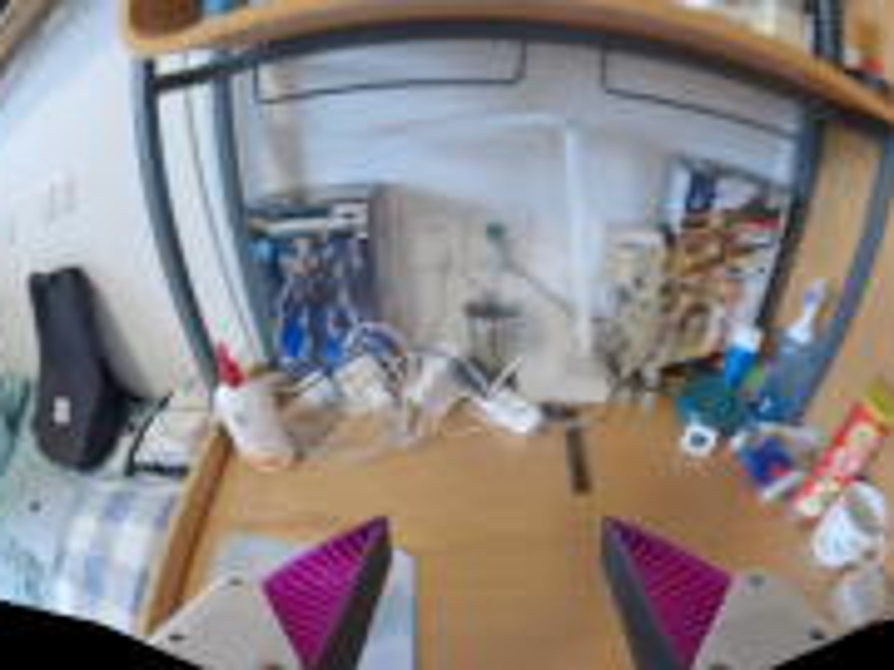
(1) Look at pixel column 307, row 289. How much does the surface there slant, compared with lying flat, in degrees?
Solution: 90°.
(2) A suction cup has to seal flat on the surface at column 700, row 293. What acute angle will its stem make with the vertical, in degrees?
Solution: 88°.
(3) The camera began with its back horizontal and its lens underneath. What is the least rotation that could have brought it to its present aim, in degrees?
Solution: 55°.
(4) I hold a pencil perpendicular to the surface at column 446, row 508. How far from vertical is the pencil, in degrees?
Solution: 0°.
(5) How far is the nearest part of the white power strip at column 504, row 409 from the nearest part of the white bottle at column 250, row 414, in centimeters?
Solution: 26 cm.
